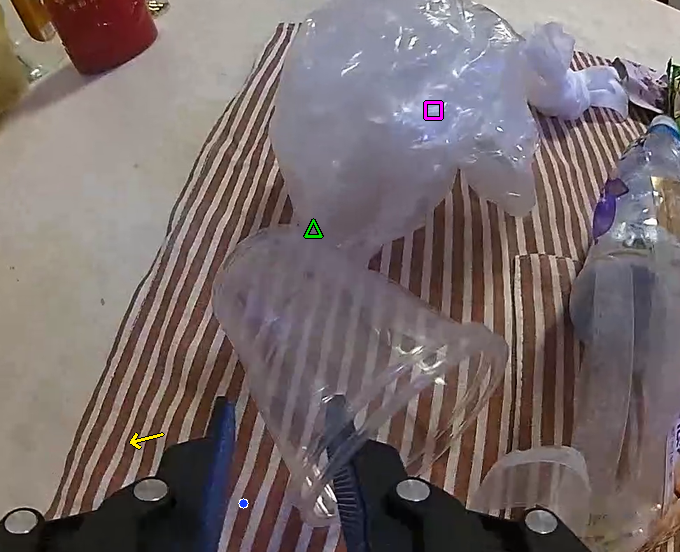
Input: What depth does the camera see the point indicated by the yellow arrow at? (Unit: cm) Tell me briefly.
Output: Close to 15.8 centimetres.
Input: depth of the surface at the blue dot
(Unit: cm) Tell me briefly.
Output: 14.3 centimetres from the camera.
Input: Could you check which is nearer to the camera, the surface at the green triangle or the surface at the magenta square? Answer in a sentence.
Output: The surface at the magenta square is nearer the lens.
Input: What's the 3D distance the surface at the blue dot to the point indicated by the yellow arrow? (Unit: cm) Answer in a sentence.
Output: The distance is about 5.6 centimetres.
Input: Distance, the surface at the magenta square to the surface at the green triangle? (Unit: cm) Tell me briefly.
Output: 6.1 centimetres or so.
